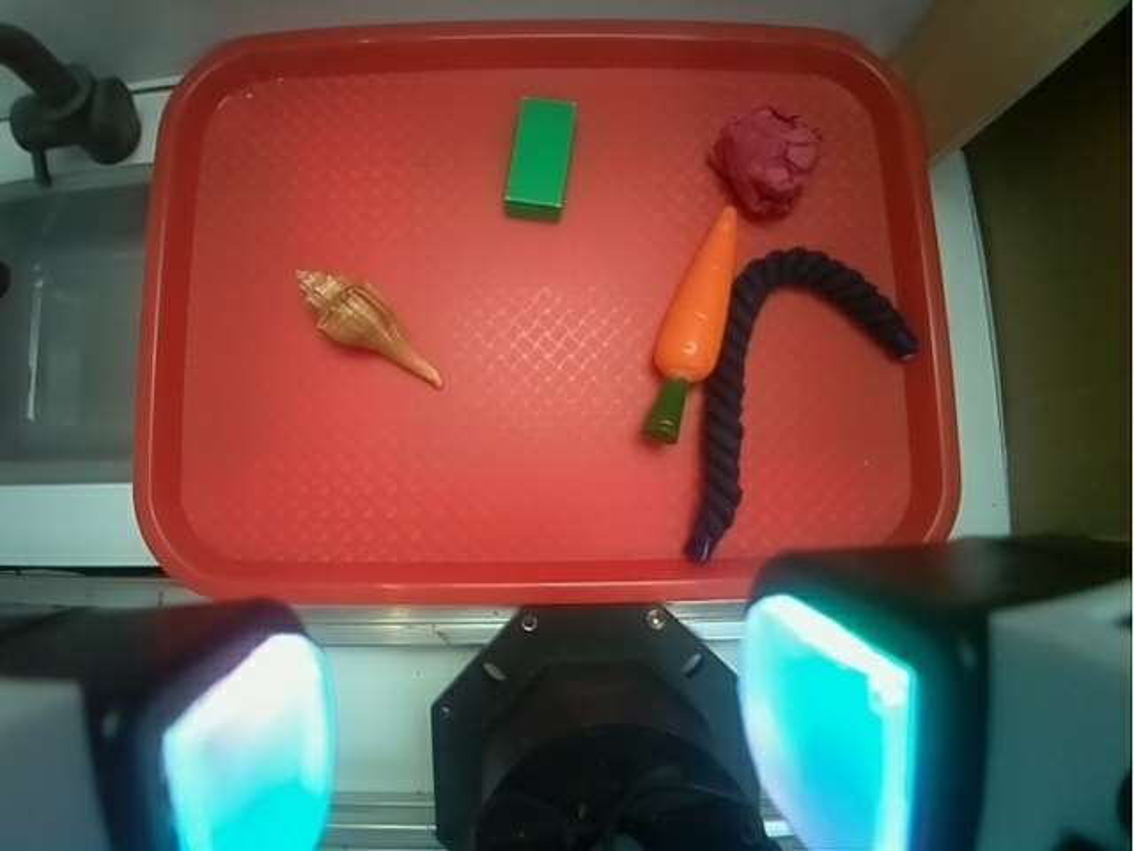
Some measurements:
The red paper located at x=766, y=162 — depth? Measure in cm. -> roughly 27.4 centimeters
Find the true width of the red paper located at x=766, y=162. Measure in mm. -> roughly 49 millimeters
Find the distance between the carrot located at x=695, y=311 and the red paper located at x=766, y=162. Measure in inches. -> roughly 3.1 inches
